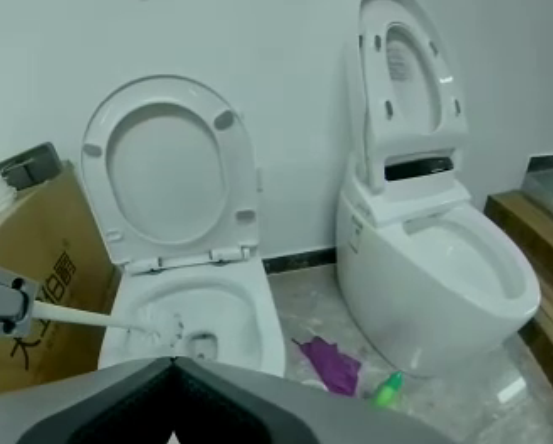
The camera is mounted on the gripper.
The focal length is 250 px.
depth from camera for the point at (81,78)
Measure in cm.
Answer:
52.8cm
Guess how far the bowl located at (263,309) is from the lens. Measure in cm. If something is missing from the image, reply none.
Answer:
49.7cm
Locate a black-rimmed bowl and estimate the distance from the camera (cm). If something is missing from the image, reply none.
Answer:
none
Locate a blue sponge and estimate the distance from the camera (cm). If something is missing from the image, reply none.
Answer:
none
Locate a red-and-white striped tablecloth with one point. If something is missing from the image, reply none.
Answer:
none
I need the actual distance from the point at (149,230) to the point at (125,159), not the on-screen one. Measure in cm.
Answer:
16.7cm
